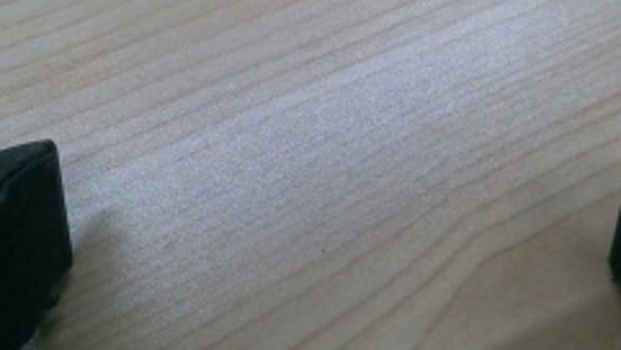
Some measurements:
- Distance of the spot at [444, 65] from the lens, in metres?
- 0.115m
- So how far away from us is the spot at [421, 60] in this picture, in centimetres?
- 11.5cm
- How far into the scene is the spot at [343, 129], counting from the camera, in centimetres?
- 10.9cm
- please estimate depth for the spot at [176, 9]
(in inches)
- 4.6in
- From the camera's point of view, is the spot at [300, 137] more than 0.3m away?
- no
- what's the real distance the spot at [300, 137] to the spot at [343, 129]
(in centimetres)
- 0.9cm
